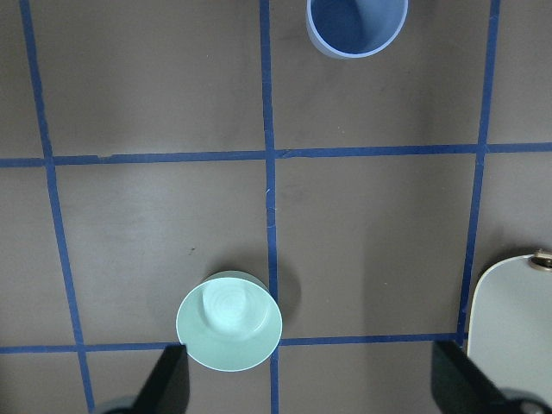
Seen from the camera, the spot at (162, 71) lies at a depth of 41.7 cm.
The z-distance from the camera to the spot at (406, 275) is 48.4 cm.
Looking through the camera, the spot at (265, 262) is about 47.6 cm away.
